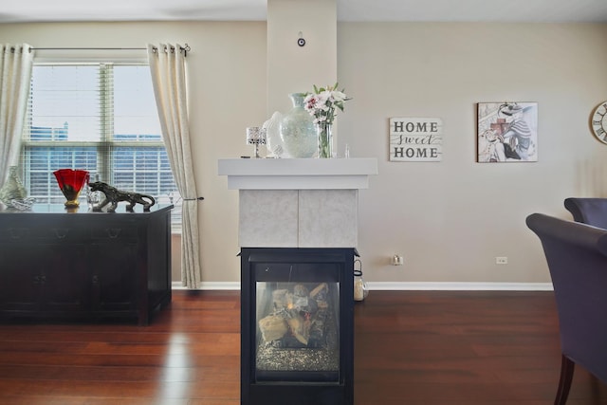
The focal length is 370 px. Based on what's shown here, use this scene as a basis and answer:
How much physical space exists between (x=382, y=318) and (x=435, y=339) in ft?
1.65

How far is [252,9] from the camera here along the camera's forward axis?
3.49m

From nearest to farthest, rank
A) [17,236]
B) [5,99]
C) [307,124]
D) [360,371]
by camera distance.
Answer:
[307,124] → [360,371] → [17,236] → [5,99]

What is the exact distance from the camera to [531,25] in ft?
12.4

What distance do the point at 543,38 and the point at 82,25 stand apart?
4.79 metres

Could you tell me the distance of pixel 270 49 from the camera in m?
3.32

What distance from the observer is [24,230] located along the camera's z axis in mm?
2891

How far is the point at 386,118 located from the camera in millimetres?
3812

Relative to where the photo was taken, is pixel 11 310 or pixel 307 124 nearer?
pixel 307 124

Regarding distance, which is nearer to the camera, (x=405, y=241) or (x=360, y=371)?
(x=360, y=371)

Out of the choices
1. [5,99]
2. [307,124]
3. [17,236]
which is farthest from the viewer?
[5,99]

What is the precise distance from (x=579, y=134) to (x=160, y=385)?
14.5ft

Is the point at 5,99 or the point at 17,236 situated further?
the point at 5,99

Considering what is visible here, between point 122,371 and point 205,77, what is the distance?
2799 millimetres

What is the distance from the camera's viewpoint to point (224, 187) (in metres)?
3.84

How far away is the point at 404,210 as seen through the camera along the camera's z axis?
12.6 feet

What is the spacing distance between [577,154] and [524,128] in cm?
62

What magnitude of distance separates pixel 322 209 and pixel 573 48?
386 centimetres

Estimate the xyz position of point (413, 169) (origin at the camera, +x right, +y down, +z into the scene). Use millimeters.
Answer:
(1159, -348, 3838)

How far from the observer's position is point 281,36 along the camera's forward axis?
331 centimetres

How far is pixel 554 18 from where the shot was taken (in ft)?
12.1

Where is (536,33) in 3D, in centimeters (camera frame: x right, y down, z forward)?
(241, -175, 379)

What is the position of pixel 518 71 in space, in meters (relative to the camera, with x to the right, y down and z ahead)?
(2.23, -1.36, 3.79)
